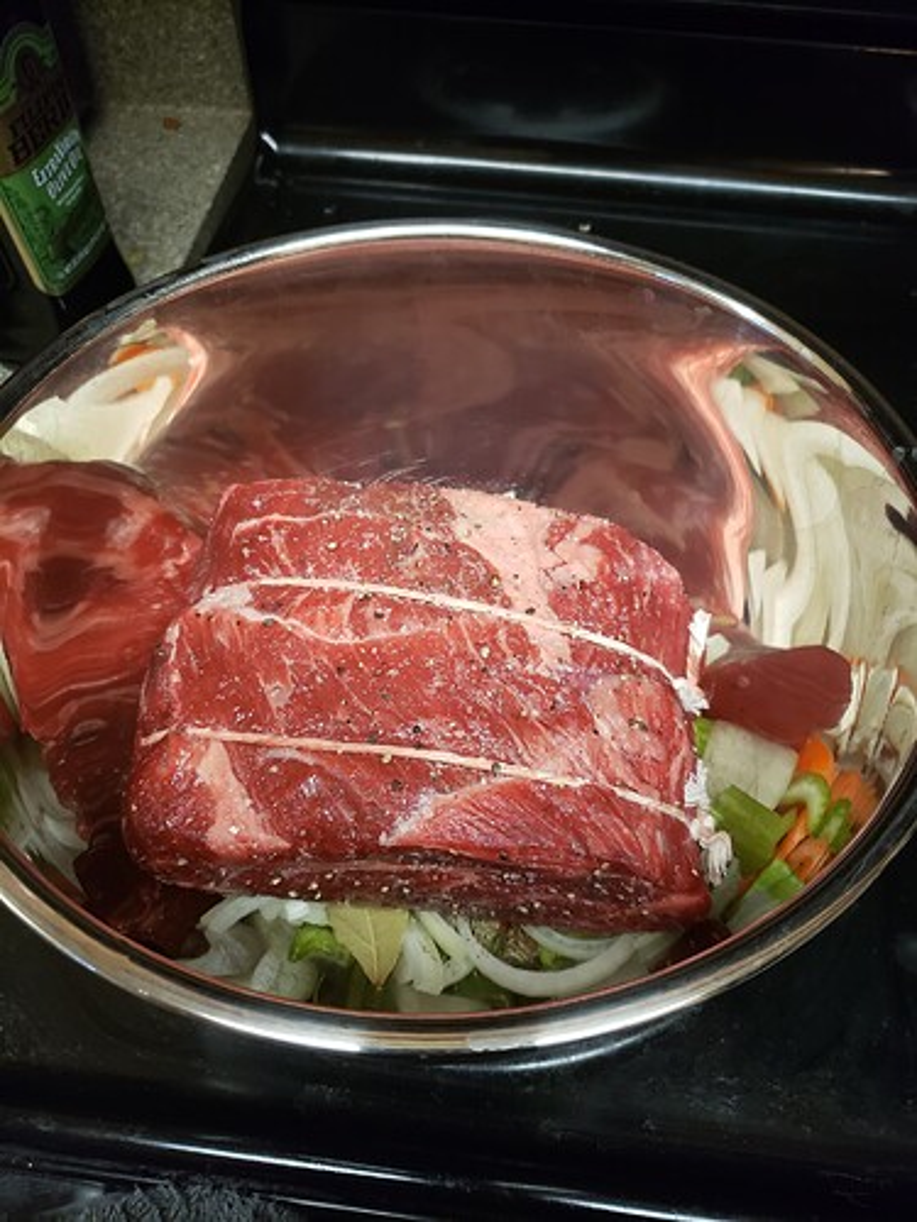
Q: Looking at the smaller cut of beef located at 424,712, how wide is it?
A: 18.2 cm
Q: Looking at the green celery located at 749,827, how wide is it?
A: 2.2 cm
